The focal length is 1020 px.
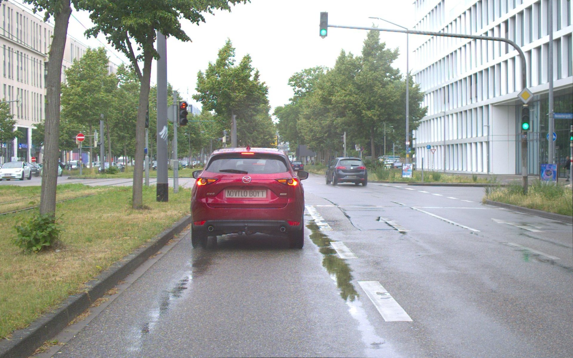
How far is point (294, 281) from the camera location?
12.3 metres

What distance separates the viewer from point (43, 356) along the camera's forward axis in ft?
25.4

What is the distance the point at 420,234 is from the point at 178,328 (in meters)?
11.6

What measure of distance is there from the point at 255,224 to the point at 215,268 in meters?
2.14

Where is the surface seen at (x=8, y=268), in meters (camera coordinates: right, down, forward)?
(-3.30, 1.10, 12.24)

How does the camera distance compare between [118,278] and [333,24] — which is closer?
[118,278]

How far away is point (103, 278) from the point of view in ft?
37.4

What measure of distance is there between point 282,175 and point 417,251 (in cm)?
257

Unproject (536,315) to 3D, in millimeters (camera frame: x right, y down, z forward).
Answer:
(2413, 1333, 9789)

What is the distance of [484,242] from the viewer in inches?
726

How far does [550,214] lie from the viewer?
90.6ft

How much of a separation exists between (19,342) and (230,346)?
5.36 ft

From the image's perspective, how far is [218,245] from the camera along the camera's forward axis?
52.5 ft

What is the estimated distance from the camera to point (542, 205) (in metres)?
29.2

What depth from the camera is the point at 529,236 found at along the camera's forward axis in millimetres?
20031

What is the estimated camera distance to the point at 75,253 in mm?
14106

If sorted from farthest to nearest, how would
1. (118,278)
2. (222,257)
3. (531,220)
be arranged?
(531,220) > (222,257) > (118,278)

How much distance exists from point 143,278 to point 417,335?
4798 mm

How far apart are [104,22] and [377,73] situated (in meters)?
55.1

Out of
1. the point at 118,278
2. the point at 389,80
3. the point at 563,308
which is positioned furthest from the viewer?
the point at 389,80

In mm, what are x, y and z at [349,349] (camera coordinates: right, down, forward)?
(512, 1356, 8005)

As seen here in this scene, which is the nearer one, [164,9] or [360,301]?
[360,301]

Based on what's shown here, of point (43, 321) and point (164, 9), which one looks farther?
point (164, 9)
